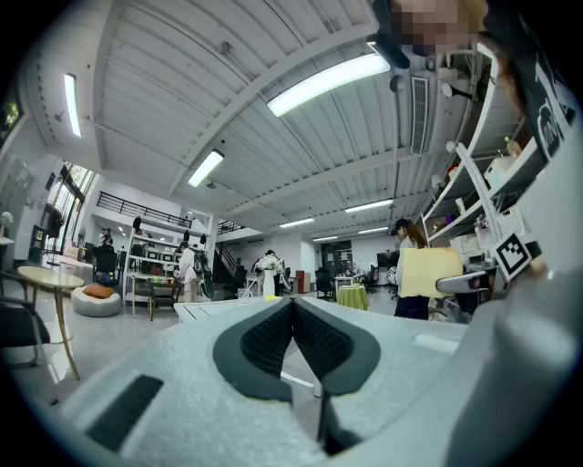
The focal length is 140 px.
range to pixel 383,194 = 336 centimeters
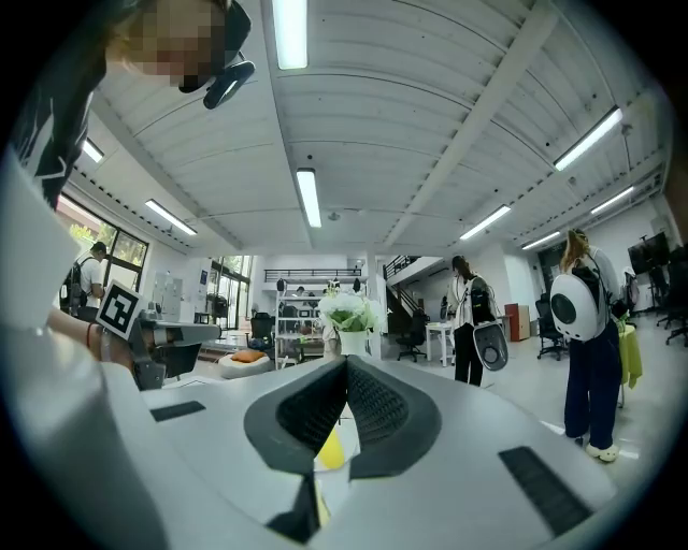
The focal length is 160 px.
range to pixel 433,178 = 192 centimeters
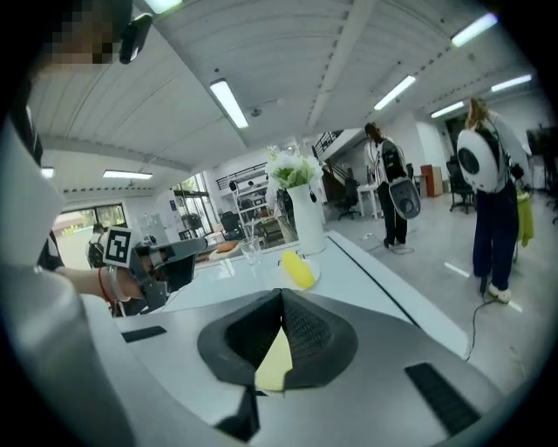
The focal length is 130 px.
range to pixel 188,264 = 23 centimeters
